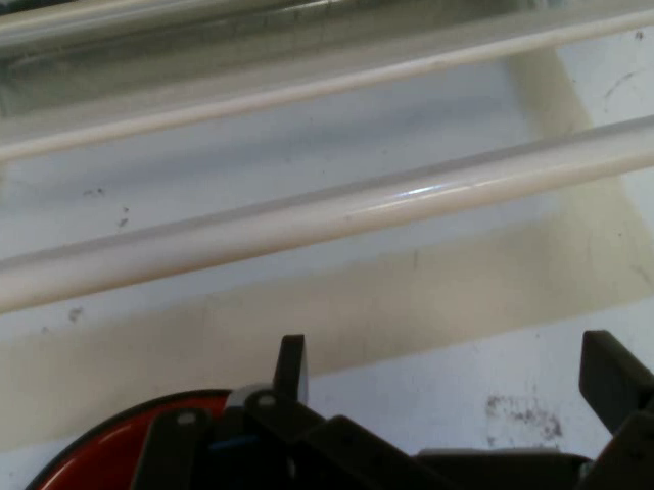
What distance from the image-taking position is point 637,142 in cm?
21.0

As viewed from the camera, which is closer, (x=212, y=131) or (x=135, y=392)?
(x=135, y=392)

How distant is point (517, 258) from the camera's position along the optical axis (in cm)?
33.5

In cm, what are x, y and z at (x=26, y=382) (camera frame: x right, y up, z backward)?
(-15.4, -7.1, -31.9)

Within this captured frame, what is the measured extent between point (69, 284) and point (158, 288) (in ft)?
0.467

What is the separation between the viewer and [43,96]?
0.424 meters

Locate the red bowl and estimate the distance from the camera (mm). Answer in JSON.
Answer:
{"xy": [97, 455], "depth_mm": 231}

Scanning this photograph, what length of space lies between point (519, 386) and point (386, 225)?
0.429ft

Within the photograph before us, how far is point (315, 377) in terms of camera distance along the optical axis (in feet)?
1.011

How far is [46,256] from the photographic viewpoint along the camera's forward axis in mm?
202

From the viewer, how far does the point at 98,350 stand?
0.326 meters

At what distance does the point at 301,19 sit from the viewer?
43.5 centimetres

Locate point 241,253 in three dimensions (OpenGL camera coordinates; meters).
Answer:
(-0.029, -0.003, -0.211)

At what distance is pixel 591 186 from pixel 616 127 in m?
0.149

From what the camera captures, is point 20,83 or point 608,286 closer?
point 608,286

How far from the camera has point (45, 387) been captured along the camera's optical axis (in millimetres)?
317

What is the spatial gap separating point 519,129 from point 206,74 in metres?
0.212

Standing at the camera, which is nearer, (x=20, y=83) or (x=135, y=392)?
(x=135, y=392)
